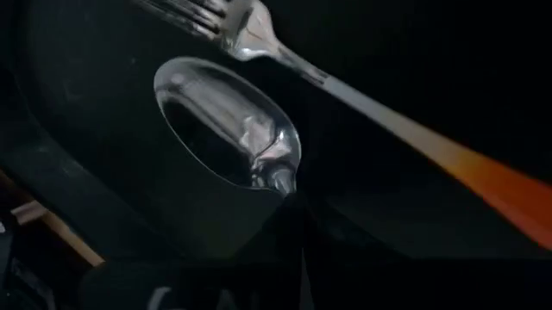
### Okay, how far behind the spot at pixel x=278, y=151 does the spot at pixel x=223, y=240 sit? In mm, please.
33

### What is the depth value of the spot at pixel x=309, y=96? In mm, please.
101

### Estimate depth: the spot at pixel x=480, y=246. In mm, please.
102

